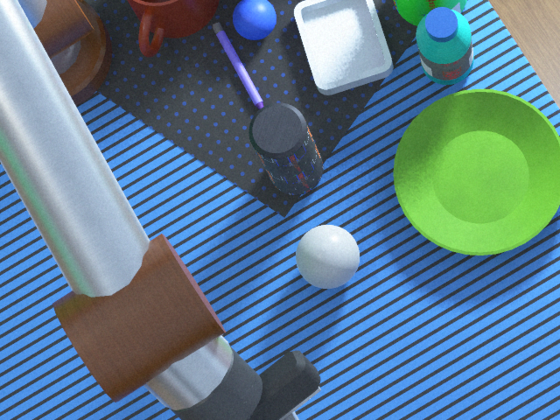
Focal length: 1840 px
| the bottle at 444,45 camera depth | 1.70 m |
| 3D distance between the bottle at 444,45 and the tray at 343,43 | 0.14 m |
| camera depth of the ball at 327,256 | 1.70 m |
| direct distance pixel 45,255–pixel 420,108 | 0.39 m |
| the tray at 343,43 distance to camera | 1.81 m |
